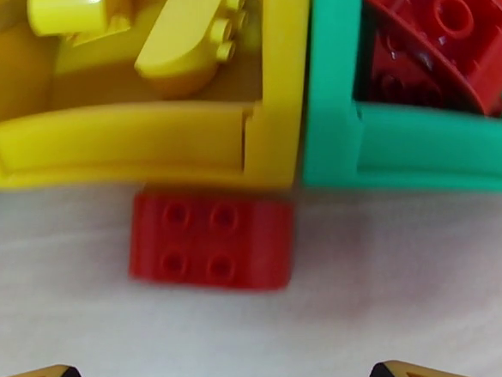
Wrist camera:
Comparing the green container at <360, 145> with the yellow container at <15, 75>, the nearer to the camera is the green container.
The physical width of the red lego at <201, 240> comes out to 1.2 in.
The estimated length of the red lego at <201, 240> is 2.3 in.
